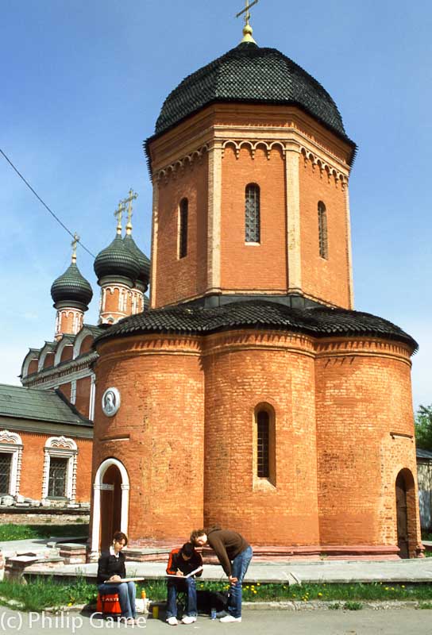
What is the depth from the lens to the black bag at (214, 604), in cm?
772.3
